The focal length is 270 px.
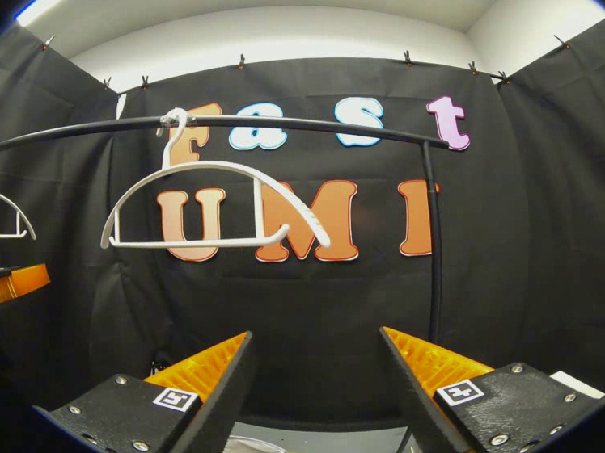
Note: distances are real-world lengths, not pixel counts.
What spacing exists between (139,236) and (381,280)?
1.047 meters

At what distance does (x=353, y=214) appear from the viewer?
913mm

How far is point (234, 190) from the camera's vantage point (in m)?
0.963

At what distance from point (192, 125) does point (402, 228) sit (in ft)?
2.588

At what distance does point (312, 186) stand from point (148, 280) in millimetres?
883

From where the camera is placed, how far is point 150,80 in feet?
3.392

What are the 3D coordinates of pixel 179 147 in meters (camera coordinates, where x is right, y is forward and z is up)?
(-0.550, 1.001, 0.389)

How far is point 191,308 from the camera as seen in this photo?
0.991m

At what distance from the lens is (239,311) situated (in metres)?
0.952

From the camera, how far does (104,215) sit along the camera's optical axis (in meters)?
0.913

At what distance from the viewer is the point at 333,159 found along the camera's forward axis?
932mm

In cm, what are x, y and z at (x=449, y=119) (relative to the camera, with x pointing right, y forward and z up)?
(60.6, 85.5, 49.2)

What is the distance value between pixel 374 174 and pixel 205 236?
0.712 m

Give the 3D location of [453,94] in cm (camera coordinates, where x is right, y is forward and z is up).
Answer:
(67.2, 86.3, 65.7)

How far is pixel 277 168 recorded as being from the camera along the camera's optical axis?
3.112 feet

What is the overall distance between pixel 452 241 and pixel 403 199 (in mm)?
263

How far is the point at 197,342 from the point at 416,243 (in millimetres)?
1045

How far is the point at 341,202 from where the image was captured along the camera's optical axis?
0.918 m
